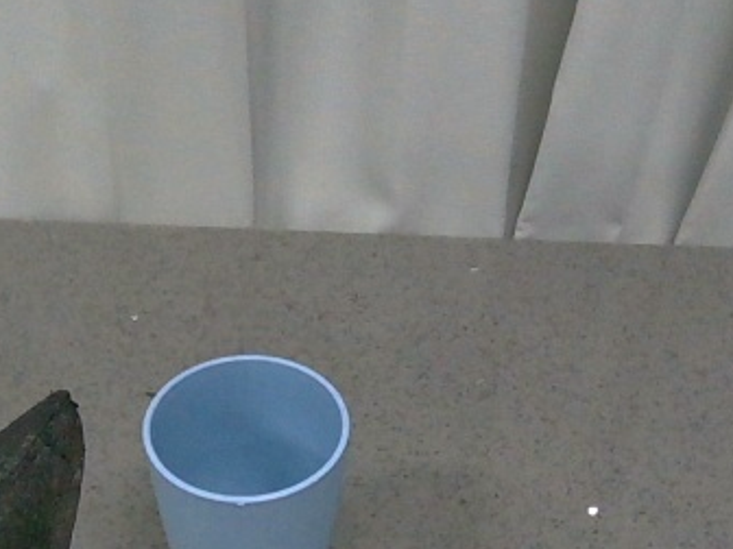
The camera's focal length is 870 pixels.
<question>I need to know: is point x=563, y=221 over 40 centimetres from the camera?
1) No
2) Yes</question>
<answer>2</answer>
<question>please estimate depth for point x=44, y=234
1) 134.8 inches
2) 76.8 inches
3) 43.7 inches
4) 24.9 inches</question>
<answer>4</answer>
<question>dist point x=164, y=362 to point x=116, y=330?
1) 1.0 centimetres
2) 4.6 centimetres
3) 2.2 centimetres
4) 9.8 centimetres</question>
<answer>2</answer>
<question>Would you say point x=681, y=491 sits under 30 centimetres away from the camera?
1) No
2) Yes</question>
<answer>1</answer>
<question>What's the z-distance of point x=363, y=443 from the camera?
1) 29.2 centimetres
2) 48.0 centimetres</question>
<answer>2</answer>
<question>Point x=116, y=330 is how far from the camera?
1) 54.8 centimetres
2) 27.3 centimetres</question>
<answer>1</answer>
